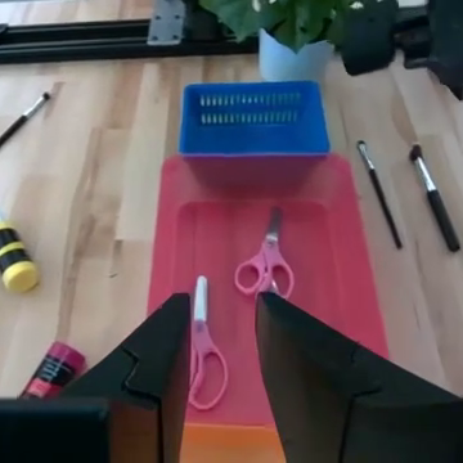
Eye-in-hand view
Q: If the yellow bottle at (18, 270) tows the pink-handled scissors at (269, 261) behind it, which way is the pair heading in the image, left or right?
A: left
Q: If I put my fingers on the left side of the pink-handled scissors, from the camera's view, are they between the pink-handled scissors and the yellow bottle at (18, 270)?
A: yes
